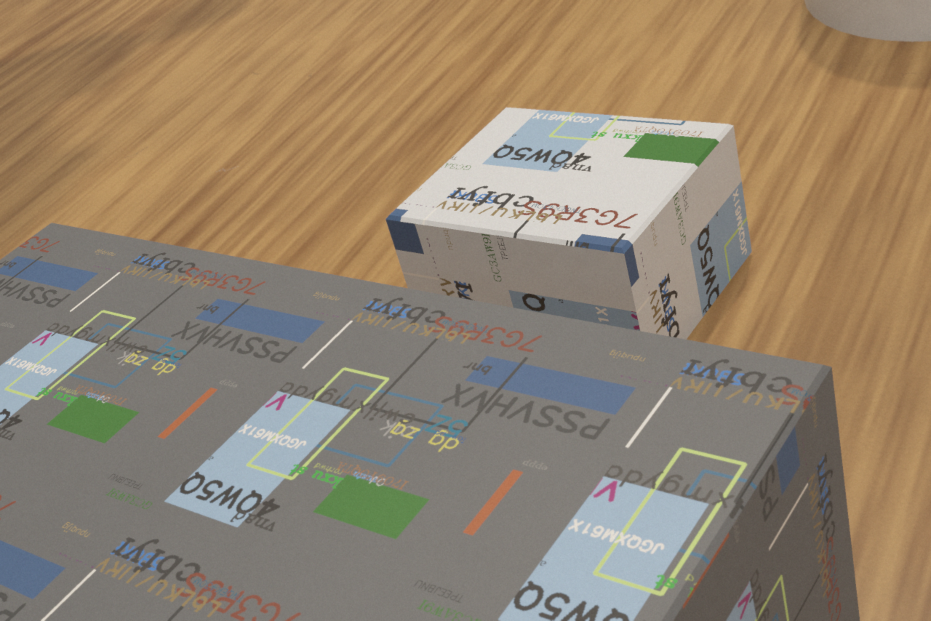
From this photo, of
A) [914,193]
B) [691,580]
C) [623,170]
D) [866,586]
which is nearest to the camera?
[691,580]

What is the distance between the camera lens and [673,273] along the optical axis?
27.9 cm

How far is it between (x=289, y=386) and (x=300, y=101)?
0.268 meters

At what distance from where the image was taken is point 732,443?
0.167m

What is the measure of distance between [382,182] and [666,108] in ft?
0.284

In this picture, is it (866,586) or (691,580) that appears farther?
(866,586)

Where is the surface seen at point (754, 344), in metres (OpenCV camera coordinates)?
(0.063, 0.007, 0.284)

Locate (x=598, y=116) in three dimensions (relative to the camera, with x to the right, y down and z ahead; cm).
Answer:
(3.2, -4.6, 31.0)

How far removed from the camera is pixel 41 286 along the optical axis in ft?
0.818

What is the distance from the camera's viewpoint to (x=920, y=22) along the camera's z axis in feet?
1.231

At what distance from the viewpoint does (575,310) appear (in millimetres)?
279

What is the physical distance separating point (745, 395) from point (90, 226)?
288mm

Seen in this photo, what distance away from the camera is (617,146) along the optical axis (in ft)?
0.971

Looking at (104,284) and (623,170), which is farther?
(623,170)

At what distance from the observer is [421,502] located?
172 mm

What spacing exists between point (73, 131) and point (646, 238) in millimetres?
287

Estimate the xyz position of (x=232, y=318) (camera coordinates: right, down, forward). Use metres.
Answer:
(-0.040, 0.001, 0.223)

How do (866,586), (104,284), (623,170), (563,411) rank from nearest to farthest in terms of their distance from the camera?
(563,411) → (866,586) → (104,284) → (623,170)

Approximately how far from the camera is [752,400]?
173 mm

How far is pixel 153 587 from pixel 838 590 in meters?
0.099

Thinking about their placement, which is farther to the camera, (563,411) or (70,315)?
(70,315)

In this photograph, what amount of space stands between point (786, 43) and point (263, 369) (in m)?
0.249

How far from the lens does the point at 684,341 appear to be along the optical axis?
187mm
